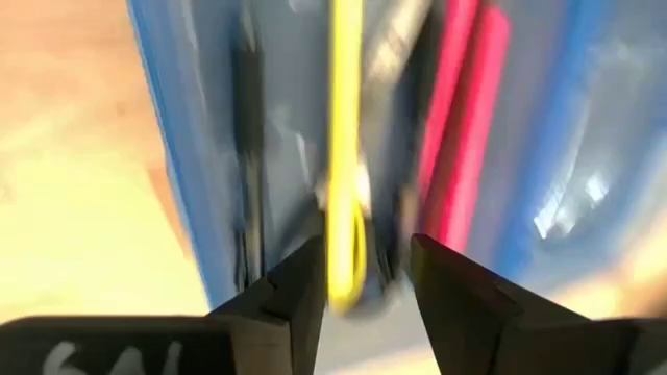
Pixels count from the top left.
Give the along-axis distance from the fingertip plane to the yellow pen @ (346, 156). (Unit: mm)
27 millimeters

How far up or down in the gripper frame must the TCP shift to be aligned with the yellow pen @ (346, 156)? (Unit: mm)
22 millimeters up

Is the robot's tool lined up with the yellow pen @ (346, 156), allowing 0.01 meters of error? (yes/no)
no

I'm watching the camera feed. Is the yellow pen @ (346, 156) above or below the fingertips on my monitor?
above

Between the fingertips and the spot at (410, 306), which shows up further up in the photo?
the fingertips

